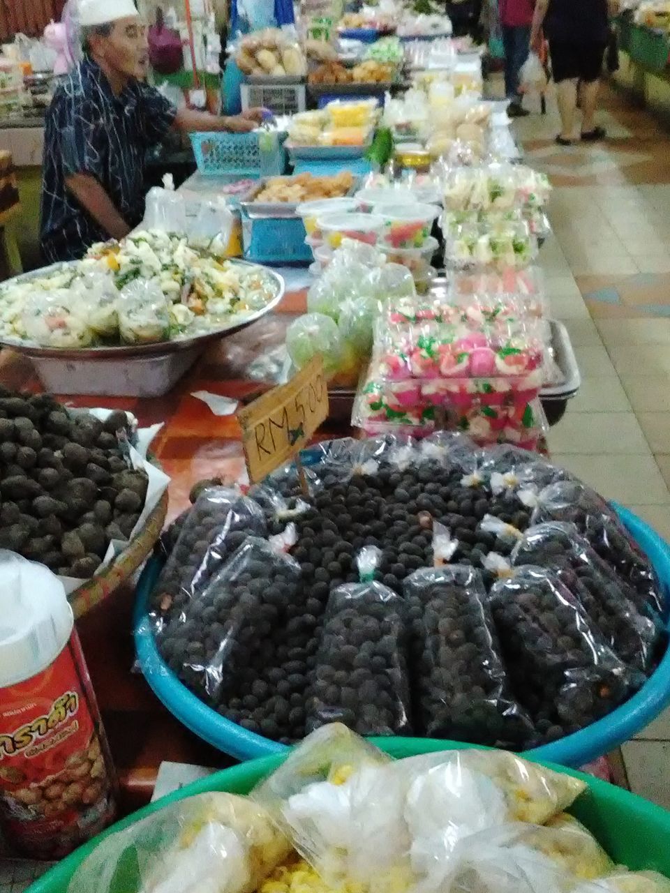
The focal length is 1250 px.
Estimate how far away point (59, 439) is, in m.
1.480
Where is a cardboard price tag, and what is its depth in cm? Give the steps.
Pixel: (283, 420)
Edge pixels: (248, 469), (322, 363)
Apparent size = √((322 - 248)² + (469 - 363)²) = 129 px
True size ≈ 15.4 cm
Distance = focal length · true size / apparent size = 1250 · 15.4 / 129 = 149.2 cm
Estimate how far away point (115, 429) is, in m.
1.572
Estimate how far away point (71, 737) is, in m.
1.198
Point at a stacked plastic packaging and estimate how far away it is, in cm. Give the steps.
Pixel: (456, 370)
Edge pixels: (367, 374), (542, 367)
Apparent size = √((542 - 367)² + (374 - 367)²) = 175 px
True size ≈ 24.8 cm
Distance = focal length · true size / apparent size = 1250 · 24.8 / 175 = 177.1 cm
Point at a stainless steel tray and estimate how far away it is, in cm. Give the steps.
Pixel: (275, 206)
Edge pixels: (240, 207), (357, 185)
Apparent size = √((357 - 240)² + (207 - 185)²) = 119 px
True size ≈ 24.9 cm
Distance = focal length · true size / apparent size = 1250 · 24.9 / 119 = 261.6 cm
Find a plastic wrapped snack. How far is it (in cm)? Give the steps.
Pixel: (363, 657)
Edge pixels: (361, 734), (366, 548)
Apparent size = √((366 - 361)² + (734 - 548)²) = 186 px
True size ≈ 19.3 cm
Distance = focal length · true size / apparent size = 1250 · 19.3 / 186 = 129.7 cm
